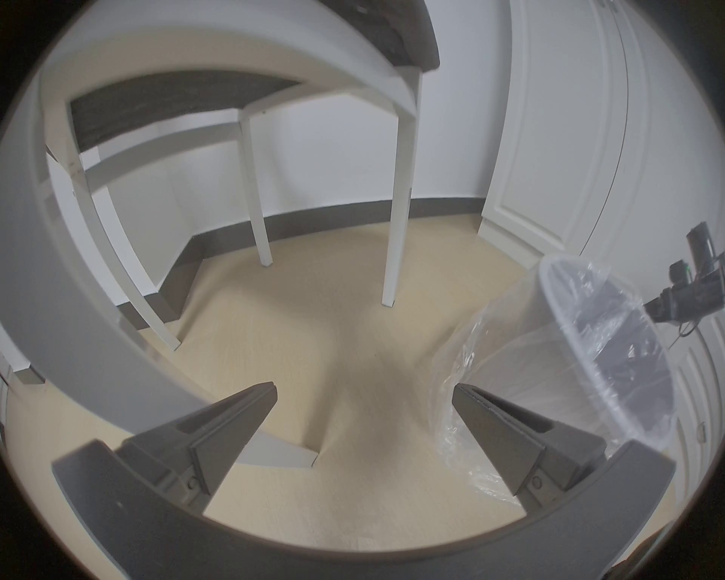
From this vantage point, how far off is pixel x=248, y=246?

Approx. 61.6 cm.

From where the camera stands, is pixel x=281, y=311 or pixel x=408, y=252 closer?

Pixel x=281, y=311.

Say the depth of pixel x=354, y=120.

Approx. 49.2 cm.

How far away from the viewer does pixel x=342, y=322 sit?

Approx. 39.9 cm.

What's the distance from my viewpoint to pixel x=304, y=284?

Approx. 48.3 cm.

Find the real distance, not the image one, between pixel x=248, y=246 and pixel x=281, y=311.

Approx. 35.9 cm.

